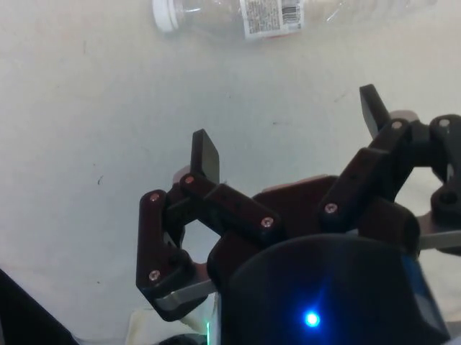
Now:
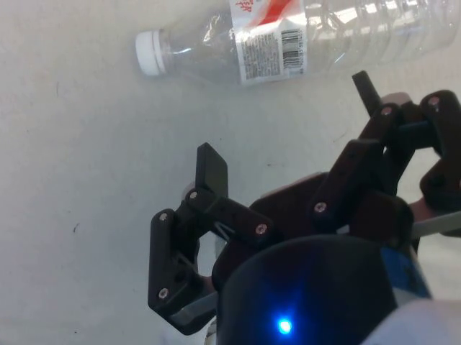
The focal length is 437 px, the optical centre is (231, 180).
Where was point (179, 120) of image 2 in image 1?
[192, 78]
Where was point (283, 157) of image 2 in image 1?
[287, 116]
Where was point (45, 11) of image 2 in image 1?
out of view
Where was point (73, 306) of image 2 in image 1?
[96, 256]
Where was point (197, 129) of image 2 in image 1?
[208, 87]
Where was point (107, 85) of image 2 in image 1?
[128, 43]
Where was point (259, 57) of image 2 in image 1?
[261, 13]
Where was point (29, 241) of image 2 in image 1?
[57, 191]
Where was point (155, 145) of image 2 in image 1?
[170, 102]
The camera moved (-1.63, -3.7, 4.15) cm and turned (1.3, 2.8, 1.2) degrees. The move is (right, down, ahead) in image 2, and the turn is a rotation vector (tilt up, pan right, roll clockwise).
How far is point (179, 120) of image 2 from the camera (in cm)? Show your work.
Match in image 1: (192, 78)
Lens distortion: small
Corrected for the turn = (192, 78) rotated by (-1.3, -2.8, -1.2) degrees = (169, 89)
Disparity in y = 89 - 120 = -31 px
Pixels from centre = 89 - 180 = -91 px
Depth = (focal length * move down - pixels from centre * move ahead) / disparity = (437 * (-3.7) - (-91) * 4.15) / (-31) = (-1616.9 - (-377.65)) / (-31) = -1239.25 / (-31) = 40.0 cm
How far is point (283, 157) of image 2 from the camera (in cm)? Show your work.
Match in image 1: (287, 116)
Lens distortion: small
Corrected for the turn = (287, 116) rotated by (-1.3, -2.8, -1.2) degrees = (264, 125)
Disparity in y = 125 - 157 = -32 px
Pixels from centre = 125 - 180 = -55 px
Depth = (focal length * move down - pixels from centre * move ahead) / disparity = (437 * (-3.7) - (-55) * 4.15) / (-32) = (-1616.9 - (-228.25)) / (-32) = -1388.65 / (-32) = 43.4 cm
